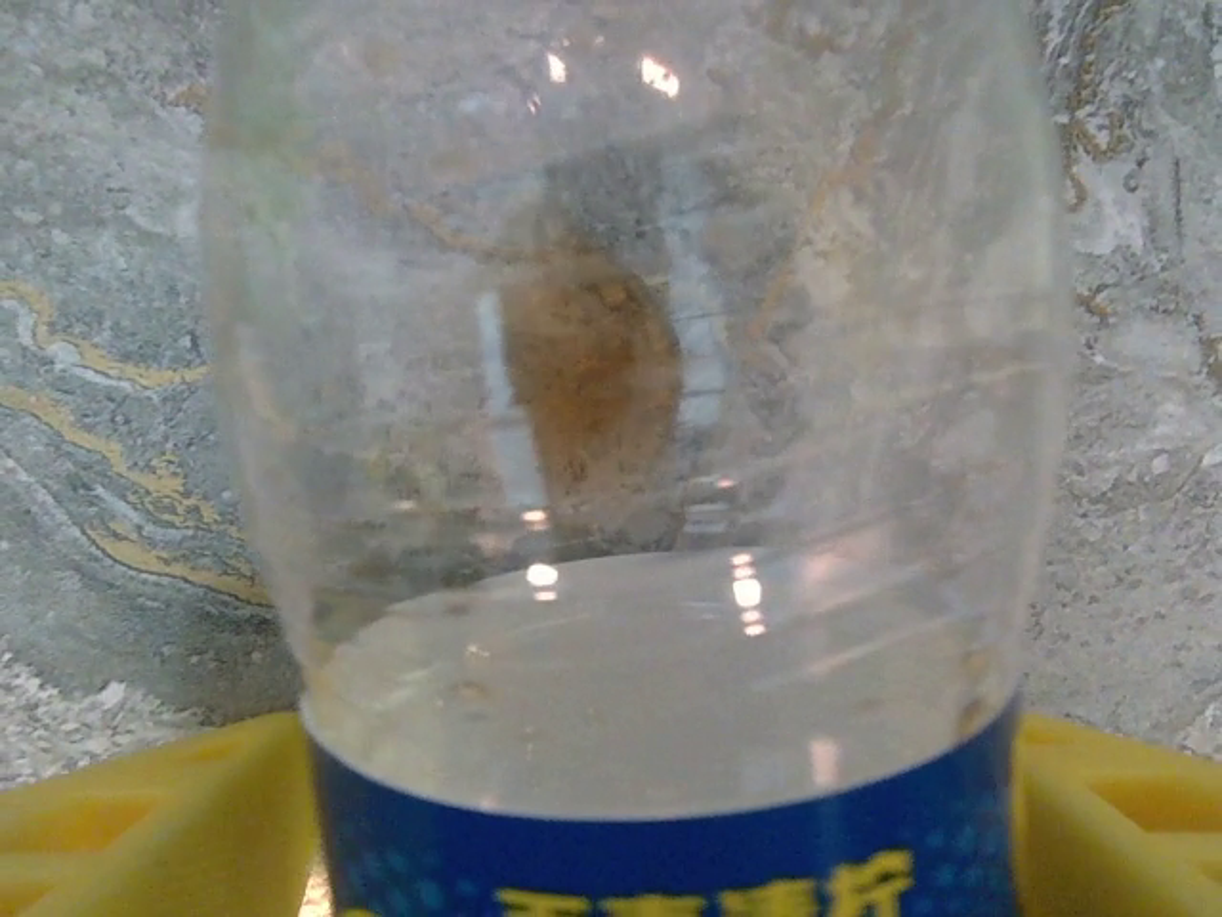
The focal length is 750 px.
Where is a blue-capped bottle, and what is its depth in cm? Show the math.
Location: (642, 319)
Edges: (237, 458), (1054, 458)
Size in the image = 1054 - 237 = 817 px
Physical size ≈ 10.8 cm
Depth = focal length · physical size / size in the image = 750 · 10.8 / 817 = 9.9 cm
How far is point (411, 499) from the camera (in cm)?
9.2
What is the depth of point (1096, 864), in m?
0.06
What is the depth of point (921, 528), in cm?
10.0
